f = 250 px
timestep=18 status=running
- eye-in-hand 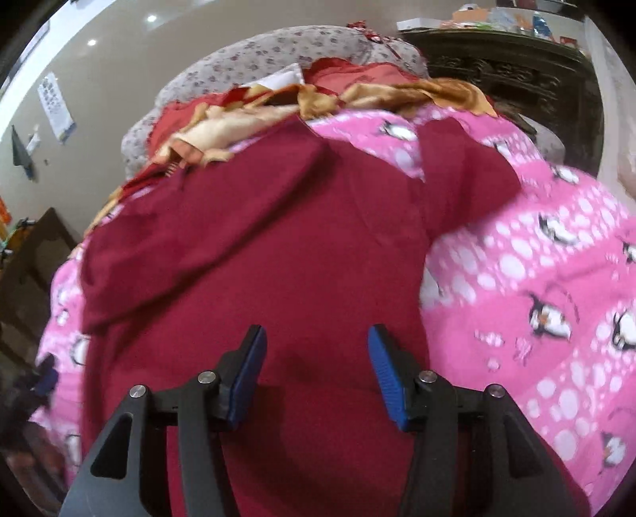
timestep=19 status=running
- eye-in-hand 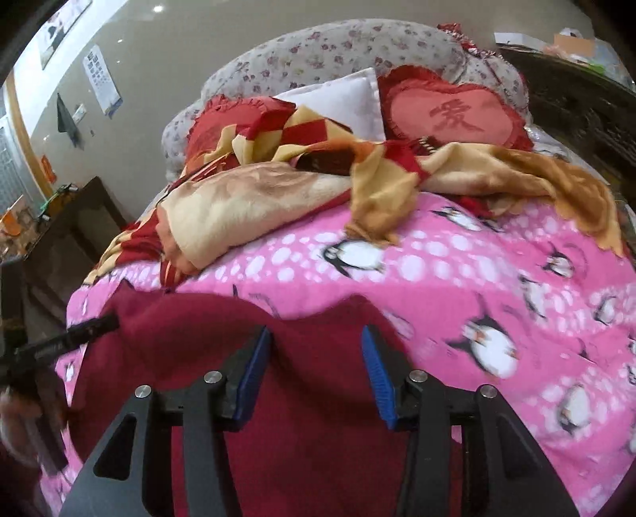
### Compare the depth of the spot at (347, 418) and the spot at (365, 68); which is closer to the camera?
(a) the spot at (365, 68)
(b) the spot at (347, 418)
b

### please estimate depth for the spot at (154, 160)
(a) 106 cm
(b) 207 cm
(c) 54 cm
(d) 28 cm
a

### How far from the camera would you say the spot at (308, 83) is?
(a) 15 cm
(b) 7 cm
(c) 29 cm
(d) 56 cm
d

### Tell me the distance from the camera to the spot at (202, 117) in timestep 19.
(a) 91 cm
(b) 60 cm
b

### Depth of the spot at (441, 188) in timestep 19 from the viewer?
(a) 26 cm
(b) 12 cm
a

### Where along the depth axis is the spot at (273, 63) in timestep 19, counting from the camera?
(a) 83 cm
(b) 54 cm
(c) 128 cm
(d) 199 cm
b

